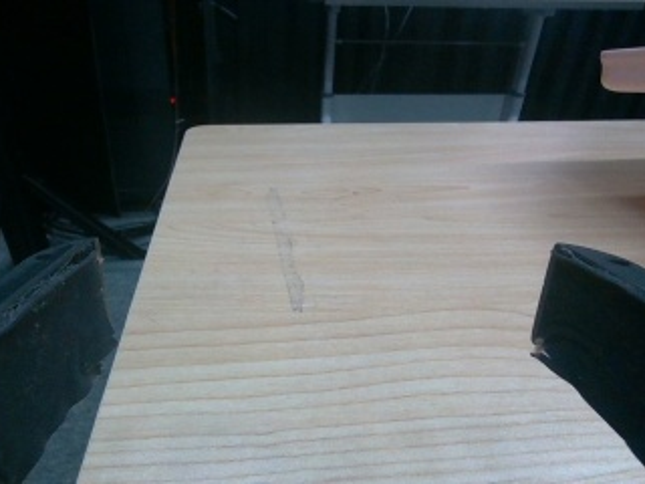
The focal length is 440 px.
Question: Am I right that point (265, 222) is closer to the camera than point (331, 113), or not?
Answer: Yes.

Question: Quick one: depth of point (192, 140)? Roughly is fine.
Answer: About 42cm.

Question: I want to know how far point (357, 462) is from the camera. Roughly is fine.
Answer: About 15cm.

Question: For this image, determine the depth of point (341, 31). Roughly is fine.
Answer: About 127cm.

